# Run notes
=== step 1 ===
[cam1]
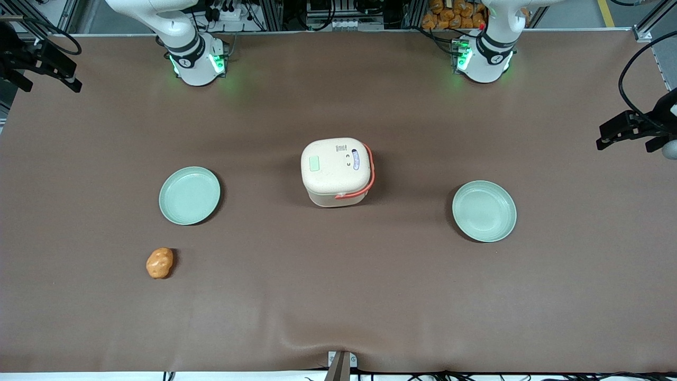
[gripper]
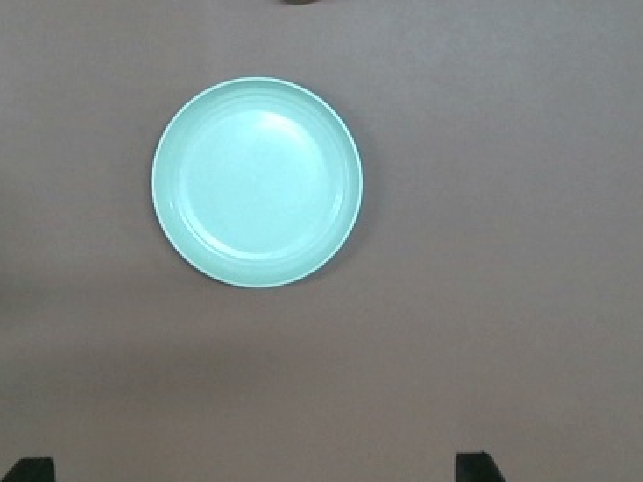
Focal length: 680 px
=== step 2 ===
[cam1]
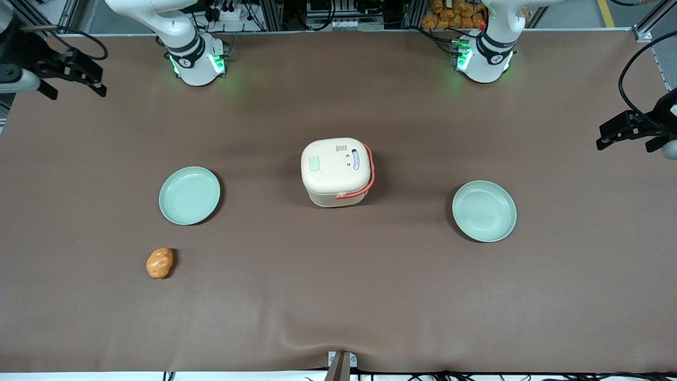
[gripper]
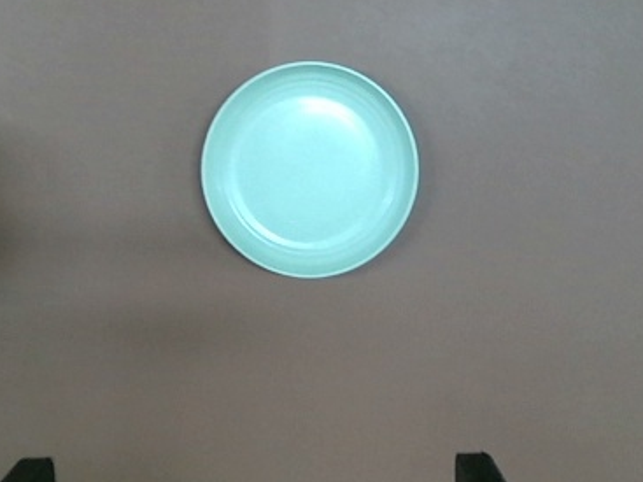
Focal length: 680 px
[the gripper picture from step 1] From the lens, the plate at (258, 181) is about 26 in away.
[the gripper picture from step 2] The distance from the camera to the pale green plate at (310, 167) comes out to 25 in.
